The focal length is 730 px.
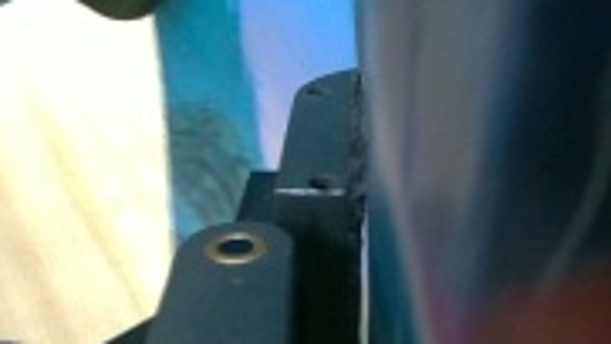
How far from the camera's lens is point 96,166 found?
0.349 meters

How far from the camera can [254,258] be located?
0.249 feet

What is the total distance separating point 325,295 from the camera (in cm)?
8.7

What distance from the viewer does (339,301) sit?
87mm

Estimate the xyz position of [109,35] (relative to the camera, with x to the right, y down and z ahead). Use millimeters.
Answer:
(-105, -74, 398)

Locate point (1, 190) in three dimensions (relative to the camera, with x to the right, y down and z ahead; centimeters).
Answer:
(-13.9, 0.7, 35.1)

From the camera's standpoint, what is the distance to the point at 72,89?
14.93 inches

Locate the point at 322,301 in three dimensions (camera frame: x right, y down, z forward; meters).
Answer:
(0.002, 0.015, 0.087)

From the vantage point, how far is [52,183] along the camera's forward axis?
34.7 cm

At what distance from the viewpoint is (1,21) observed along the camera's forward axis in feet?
1.375

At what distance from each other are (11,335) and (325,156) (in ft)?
0.835

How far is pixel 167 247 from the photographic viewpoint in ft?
1.042

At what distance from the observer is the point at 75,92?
1.240 ft

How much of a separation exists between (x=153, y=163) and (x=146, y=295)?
0.212 feet
